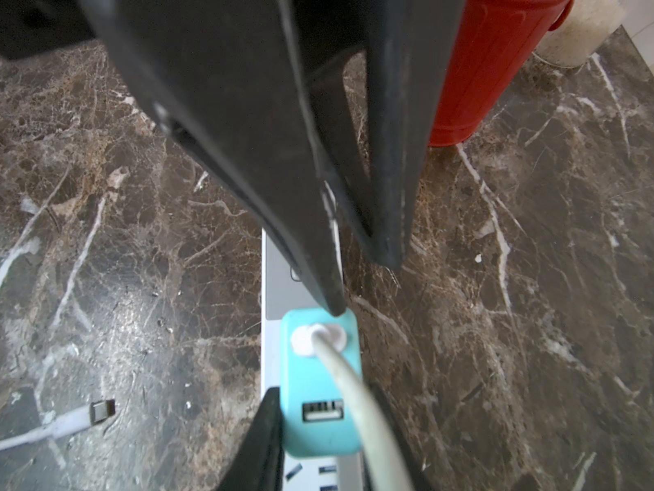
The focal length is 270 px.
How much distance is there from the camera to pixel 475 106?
0.624 ft

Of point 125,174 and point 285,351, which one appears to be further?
point 125,174

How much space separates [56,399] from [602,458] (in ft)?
0.980

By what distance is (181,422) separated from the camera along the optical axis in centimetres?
14.5

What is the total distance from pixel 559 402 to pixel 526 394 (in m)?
0.019

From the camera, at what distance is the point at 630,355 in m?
0.175

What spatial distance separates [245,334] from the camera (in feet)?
0.533

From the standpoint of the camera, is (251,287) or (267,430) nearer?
(267,430)

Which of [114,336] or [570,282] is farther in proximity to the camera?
[570,282]

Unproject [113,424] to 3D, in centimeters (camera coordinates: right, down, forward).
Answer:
(-11.2, 8.7, 14.3)

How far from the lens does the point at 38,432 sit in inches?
5.25

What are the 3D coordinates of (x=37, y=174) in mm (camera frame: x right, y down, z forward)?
(-202, -46, 188)

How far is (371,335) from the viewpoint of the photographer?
16.7cm

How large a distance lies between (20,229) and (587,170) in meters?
0.414

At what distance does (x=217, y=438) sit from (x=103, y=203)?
15.9 cm

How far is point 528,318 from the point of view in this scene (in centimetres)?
17.8

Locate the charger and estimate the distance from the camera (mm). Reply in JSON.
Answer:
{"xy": [305, 373], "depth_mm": 84}

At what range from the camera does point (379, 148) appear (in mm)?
69

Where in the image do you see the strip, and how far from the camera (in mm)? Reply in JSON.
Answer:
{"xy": [278, 280], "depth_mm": 143}
